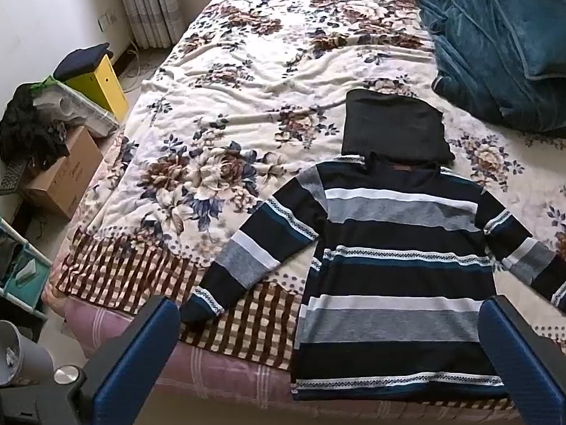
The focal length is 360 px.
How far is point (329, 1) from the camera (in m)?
1.338
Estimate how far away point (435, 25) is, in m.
1.170
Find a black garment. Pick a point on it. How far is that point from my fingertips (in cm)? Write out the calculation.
Where the fingertips would meet: pixel (325, 283), depth ≈ 13.1 cm
Black garment: pixel (401, 129), depth ≈ 95.6 cm
Forward = object depth - fingertip depth = 95.6 - 13.1 = 82.5 cm
Right of the fingertips ≈ 20.4 cm
Down from the fingertips ≈ -19.6 cm
Total distance = √(forward² + right² + down²) = √(82.5² + 20.4² + (-19.6)²) = 87.2 cm
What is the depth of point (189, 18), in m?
1.988
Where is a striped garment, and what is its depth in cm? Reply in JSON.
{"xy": [411, 241], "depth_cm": 79.0}
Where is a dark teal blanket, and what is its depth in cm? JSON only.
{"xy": [526, 54], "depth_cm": 86.9}
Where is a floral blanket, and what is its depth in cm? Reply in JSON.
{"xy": [243, 105], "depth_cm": 103.6}
